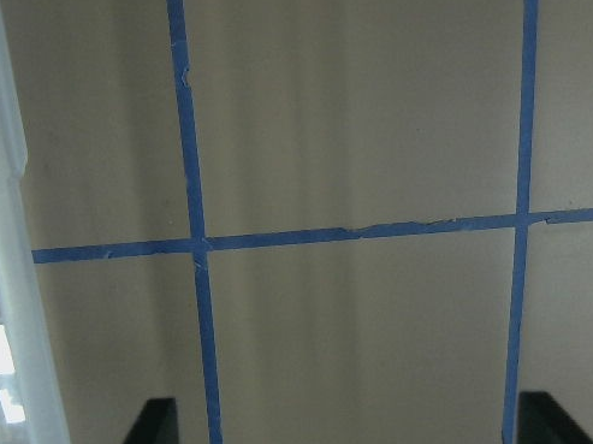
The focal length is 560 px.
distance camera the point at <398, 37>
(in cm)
37 cm.
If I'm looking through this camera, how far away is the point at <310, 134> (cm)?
38 cm.
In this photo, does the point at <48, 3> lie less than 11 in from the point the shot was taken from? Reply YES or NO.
NO.
